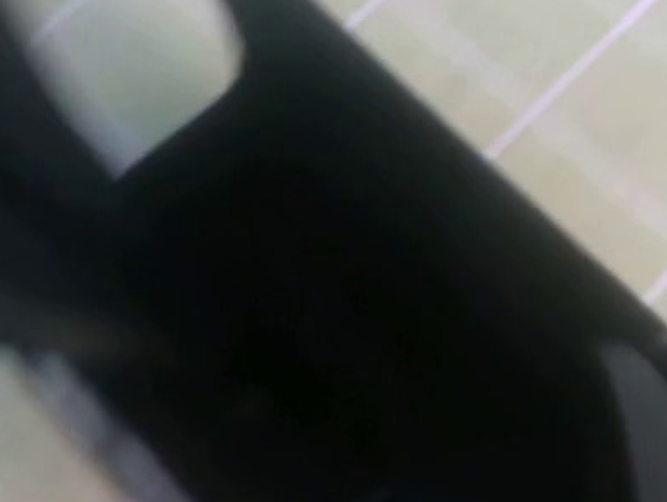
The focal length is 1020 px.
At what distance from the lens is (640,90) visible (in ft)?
0.854

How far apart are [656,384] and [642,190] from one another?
152 mm

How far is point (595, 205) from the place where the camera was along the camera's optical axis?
0.806 ft

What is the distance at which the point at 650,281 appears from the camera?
0.239m

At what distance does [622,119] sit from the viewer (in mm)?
256

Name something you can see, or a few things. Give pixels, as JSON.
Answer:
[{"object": "blurred dark case", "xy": [362, 225]}]

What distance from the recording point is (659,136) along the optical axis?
255mm

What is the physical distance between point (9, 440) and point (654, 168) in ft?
0.524

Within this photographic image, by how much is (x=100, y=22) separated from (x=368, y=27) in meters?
0.068

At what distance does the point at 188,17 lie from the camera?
0.850ft

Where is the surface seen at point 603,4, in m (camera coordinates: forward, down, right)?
(0.271, -0.064, 0.069)

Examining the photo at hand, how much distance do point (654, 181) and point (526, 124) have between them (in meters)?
0.032

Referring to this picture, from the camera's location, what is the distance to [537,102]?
0.256m

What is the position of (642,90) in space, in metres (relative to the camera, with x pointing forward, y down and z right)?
(0.260, -0.040, 0.076)

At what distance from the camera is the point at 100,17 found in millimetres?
255
